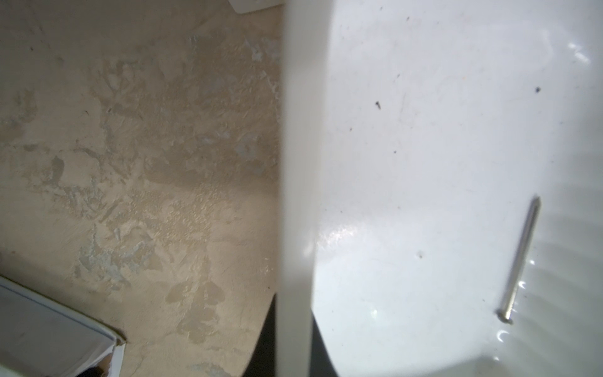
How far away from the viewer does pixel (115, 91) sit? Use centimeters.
about 13.1 cm
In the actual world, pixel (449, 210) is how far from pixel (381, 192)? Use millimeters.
about 39 mm
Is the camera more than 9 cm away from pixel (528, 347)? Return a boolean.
true
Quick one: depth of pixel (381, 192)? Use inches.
about 4.7 in
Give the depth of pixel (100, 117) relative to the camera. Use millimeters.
about 136 mm
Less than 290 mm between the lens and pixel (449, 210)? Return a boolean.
true
